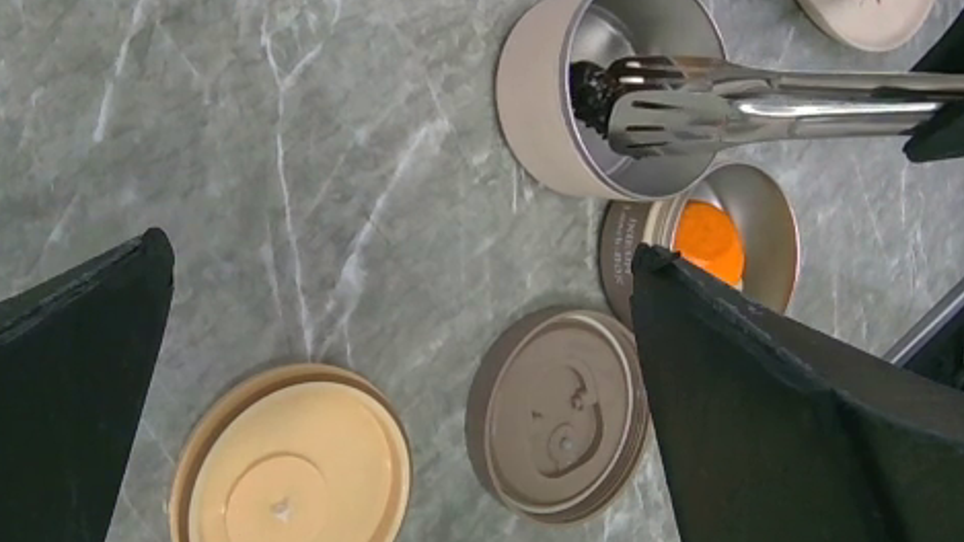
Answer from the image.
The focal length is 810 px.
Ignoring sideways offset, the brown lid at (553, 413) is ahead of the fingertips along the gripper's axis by 4 inches.
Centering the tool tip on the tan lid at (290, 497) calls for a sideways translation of 2 inches left.
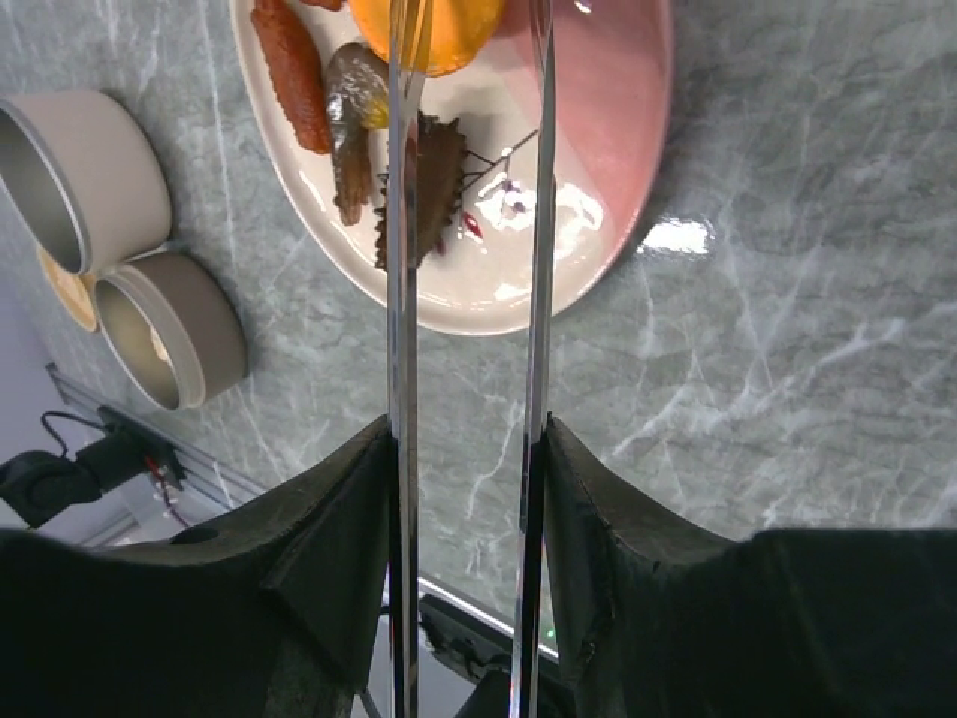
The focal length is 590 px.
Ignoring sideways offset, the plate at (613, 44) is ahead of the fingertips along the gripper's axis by 4 inches.
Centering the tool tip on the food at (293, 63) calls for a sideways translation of 3 inches left.
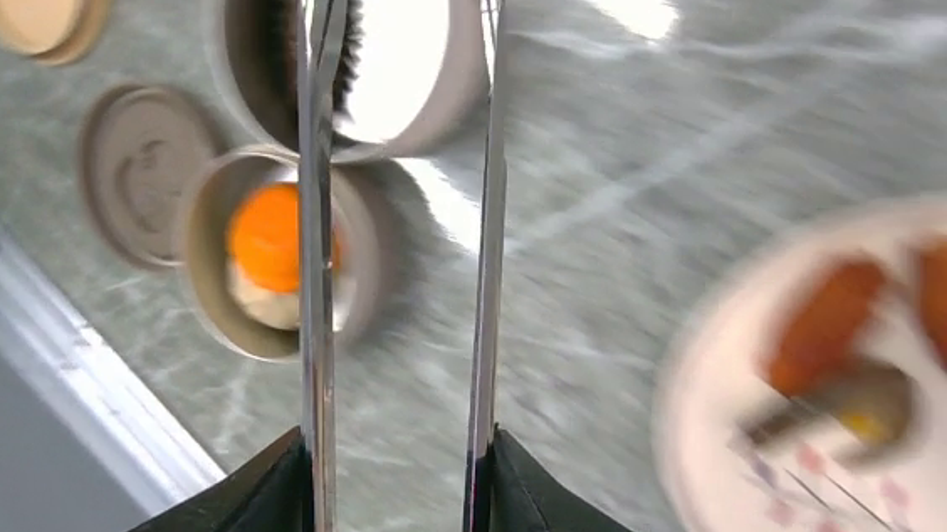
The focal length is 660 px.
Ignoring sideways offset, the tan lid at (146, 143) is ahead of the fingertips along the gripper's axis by 11 inches.
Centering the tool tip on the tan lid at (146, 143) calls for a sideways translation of 7 inches left.
